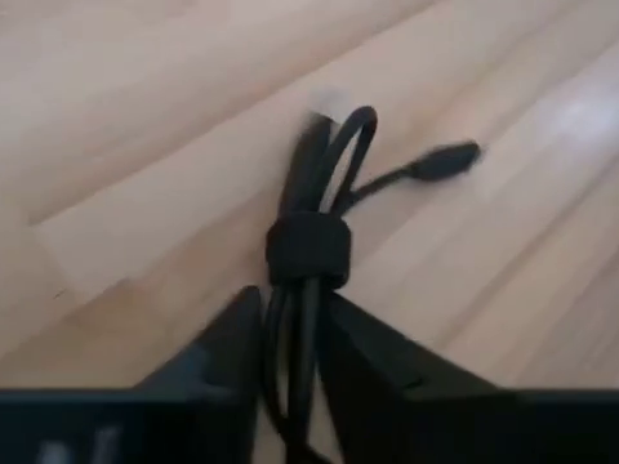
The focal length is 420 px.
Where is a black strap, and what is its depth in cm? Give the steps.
Pixel: (308, 249)
Edge pixels: (267, 247), (350, 252)
Apparent size = √((350 − 267)² + (252 − 247)²) = 83 px
Physical size ≈ 1.7 cm
Depth = focal length × physical size / apparent size = 420 × 1.7 / 83 = 8.6 cm
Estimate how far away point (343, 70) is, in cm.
10.7
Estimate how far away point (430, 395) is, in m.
0.06
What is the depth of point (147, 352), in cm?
7.6
